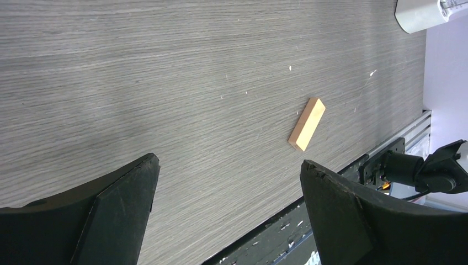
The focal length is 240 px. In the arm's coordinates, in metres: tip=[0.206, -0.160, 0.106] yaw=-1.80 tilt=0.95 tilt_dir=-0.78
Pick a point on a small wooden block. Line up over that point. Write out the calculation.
Small wooden block: pixel (307, 124)
Spot straight below the gripper: (170, 143)
Gap right in the image ≈ 0.188 m
Gap up in the image ≈ 0.011 m
Image right, in the arm's axes = (cos(yaw), sin(yaw)) = (cos(-1.80), sin(-1.80)) = (-0.227, -0.974)
Image up, in the arm's axes = (-sin(yaw), cos(yaw)) = (0.974, -0.227)
Move = gap right · image right + gap up · image up = 0.188 · (-0.227, -0.974) + 0.011 · (0.974, -0.227) = (-0.032, -0.186) m
New position = tip + move = (0.206, -0.160) + (-0.032, -0.186) = (0.174, -0.346) m
Distance to move = √((-0.032)² + (-0.186)²) = 0.189 m
Lined up already (within 0.02 m)? 0.189 ≥ 0.02, so no
